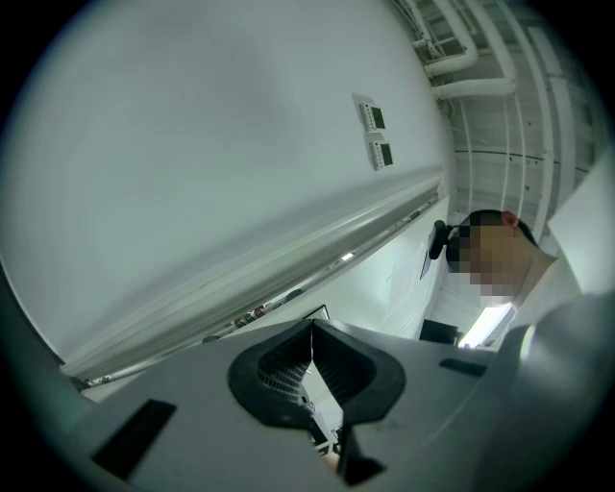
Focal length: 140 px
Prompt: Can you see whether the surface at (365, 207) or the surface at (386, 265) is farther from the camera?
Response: surface at (386, 265)

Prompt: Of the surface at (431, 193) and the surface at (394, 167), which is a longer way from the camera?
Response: surface at (431, 193)

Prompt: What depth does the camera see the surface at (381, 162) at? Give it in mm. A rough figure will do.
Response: 364

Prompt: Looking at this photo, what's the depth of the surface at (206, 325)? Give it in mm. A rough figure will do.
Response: 248

